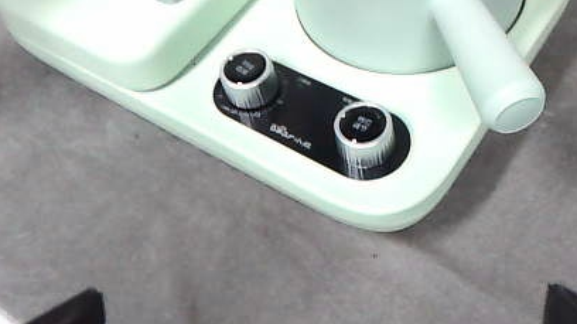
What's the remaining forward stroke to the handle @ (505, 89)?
18.0 centimetres.

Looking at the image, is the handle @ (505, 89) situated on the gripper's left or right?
Right.

